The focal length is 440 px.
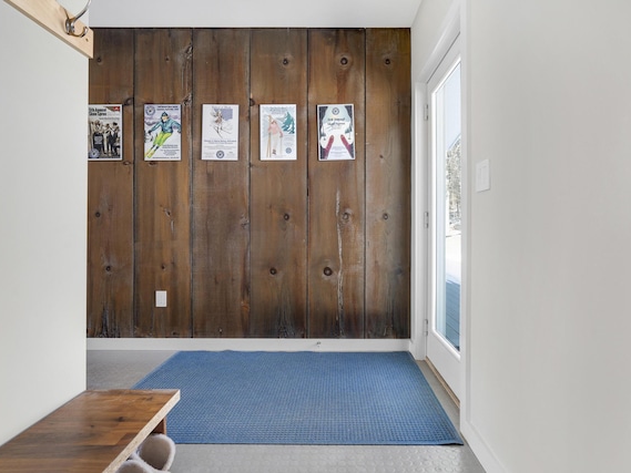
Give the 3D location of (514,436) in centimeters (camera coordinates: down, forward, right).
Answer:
(60, 130, 59)

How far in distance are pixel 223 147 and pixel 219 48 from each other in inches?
27.7

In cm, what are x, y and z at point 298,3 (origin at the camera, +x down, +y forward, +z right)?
(-146, 275, -10)

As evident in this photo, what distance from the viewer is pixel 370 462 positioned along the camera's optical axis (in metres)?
1.59

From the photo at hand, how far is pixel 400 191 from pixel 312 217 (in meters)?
0.65

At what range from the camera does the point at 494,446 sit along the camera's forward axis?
1.46 m

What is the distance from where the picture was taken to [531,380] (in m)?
1.19

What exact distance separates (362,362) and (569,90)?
6.98 feet

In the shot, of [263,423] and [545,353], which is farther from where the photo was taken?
[263,423]

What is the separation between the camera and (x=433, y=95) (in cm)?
278

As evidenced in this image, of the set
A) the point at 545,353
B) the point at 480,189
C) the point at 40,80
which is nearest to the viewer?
the point at 545,353

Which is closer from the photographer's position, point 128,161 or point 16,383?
point 16,383

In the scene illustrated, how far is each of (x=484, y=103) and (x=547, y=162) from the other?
0.52 m

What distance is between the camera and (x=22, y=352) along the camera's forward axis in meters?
1.26

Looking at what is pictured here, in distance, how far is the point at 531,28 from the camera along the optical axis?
1203 mm

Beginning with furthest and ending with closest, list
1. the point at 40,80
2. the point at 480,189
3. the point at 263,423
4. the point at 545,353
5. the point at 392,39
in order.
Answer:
the point at 392,39 → the point at 263,423 → the point at 480,189 → the point at 40,80 → the point at 545,353

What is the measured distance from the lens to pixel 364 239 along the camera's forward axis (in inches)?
120

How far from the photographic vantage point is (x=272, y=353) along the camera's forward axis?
2.98 metres

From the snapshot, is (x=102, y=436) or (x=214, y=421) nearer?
(x=102, y=436)

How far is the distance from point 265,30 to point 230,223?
1.38 meters

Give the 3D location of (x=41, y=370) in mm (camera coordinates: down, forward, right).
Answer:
(408, 1343, -834)

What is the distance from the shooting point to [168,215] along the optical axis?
10.1ft

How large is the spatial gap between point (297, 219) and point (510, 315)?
191cm
